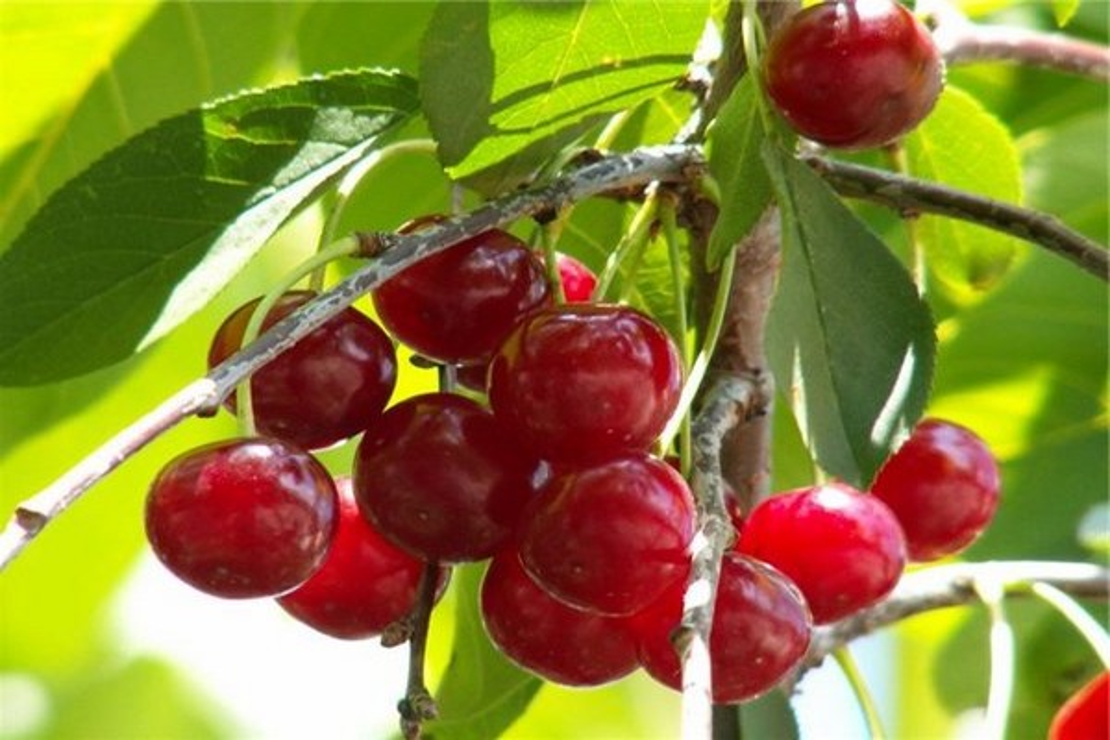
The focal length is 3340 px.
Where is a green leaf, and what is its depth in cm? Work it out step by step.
Position in the image: (842, 328)
Edge pixels: (776, 147), (872, 476)
Size in pixels = √((872 - 776)² + (476 - 147)²) = 343 px
Physical size ≈ 3.7 cm
Depth = focal length · physical size / size in pixels = 3340 · 3.7 / 343 = 36.0 cm
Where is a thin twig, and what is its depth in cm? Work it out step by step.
Position in the image: (964, 209)
Edge pixels: (801, 158), (1109, 254)
Size in pixels = √((1109 - 801)² + (254 - 158)²) = 323 px
Physical size ≈ 3.8 cm
Depth = focal length · physical size / size in pixels = 3340 · 3.8 / 323 = 39.3 cm
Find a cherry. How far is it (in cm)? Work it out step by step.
Position in the image: (243, 517)
Edge pixels: (147, 522), (337, 513)
Size in pixels = √((337 - 147)² + (522 - 513)²) = 190 px
Physical size ≈ 1.9 cm
Depth = focal length · physical size / size in pixels = 3340 · 1.9 / 190 = 33.4 cm
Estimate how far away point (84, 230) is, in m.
0.37
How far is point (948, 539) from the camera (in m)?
0.40
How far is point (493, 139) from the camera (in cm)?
36.3
